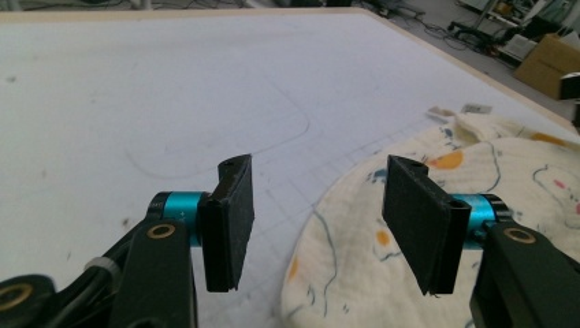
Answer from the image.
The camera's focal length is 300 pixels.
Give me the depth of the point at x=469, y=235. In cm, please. approximately 7.3 cm
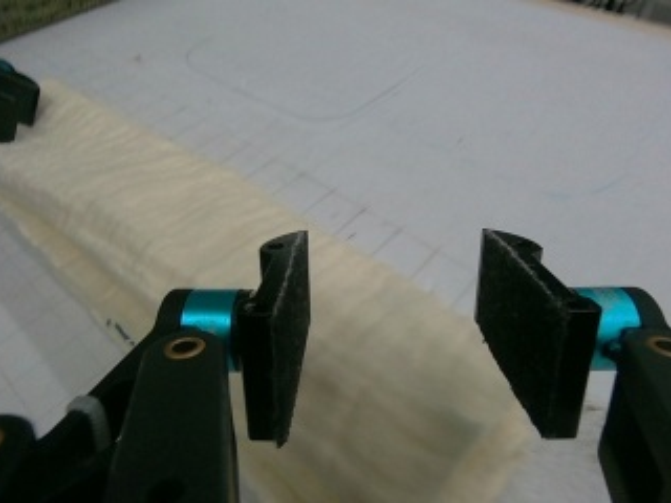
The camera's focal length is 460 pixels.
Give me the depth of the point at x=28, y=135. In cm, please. approximately 22.8 cm
